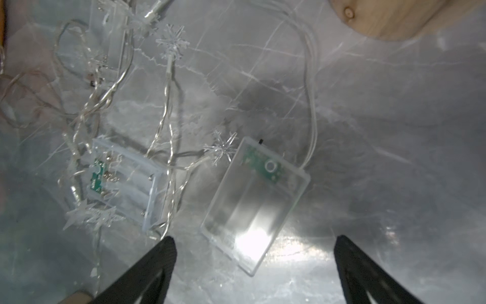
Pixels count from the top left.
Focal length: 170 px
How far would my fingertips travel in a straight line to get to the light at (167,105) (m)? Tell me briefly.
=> Close to 0.129 meters.
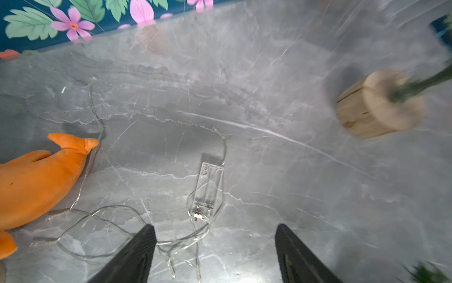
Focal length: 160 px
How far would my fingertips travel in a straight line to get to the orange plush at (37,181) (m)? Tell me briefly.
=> Close to 0.244 meters.
